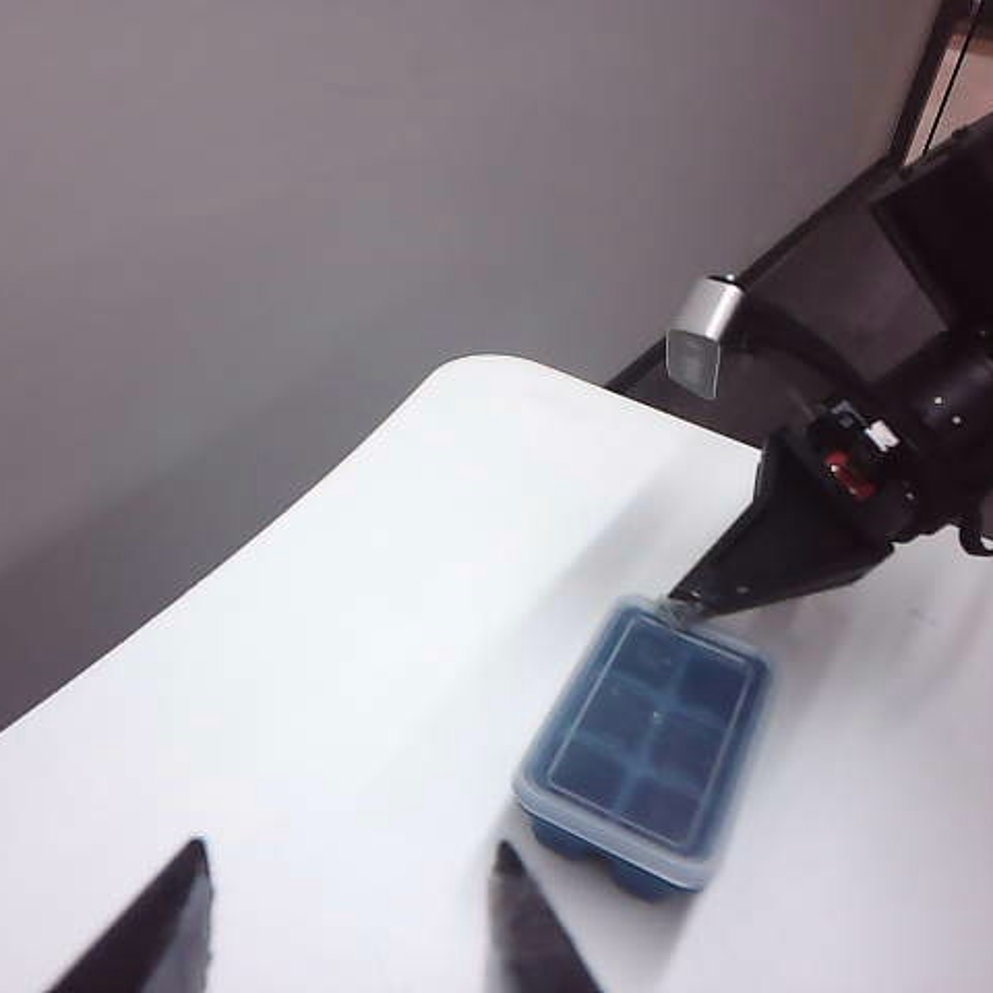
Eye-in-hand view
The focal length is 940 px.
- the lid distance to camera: 340 mm
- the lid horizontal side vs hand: right
